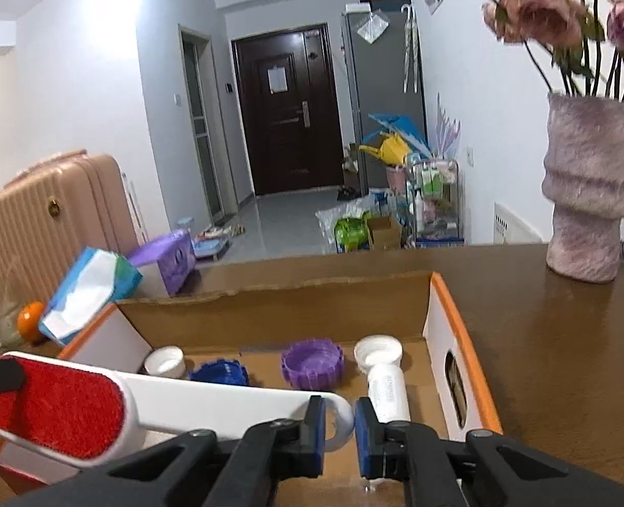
Question: Say how much deeper the bench at (566, 356) sits than the box at (459, 336).
A. 3.1 cm
B. 5.5 cm
Answer: B

Question: Say how much deeper the surface at (393, 209) sits than the surface at (614, 112).
A. 346.9 cm
B. 226.3 cm
Answer: B

Question: Say how much deeper the surface at (154, 35) sits than the surface at (258, 342).
A. 95.5 cm
B. 63.1 cm
C. 219.0 cm
D. 144.6 cm
Answer: C

Question: Say how much deeper the surface at (348, 47) sits than the surface at (313, 497).
A. 634.4 cm
B. 392.5 cm
C. 242.9 cm
D. 1025.4 cm
Answer: C

Question: How much distance separates the camera from the surface at (370, 86)?
A. 272.0 cm
B. 186.2 cm
Answer: A

